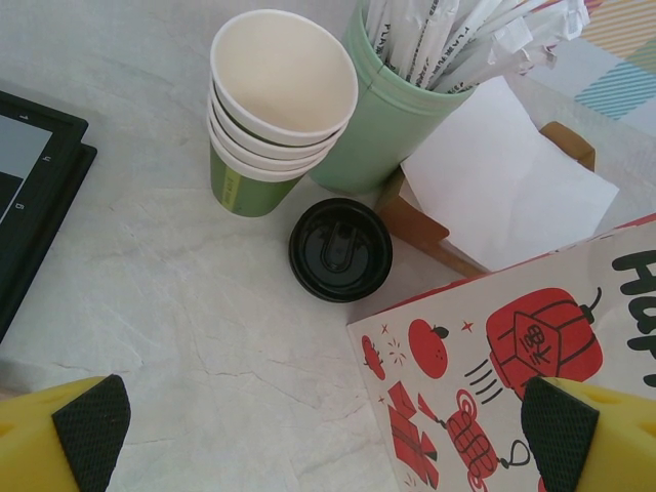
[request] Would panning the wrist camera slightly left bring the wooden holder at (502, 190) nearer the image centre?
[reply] no
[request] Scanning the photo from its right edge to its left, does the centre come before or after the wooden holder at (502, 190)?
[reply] after
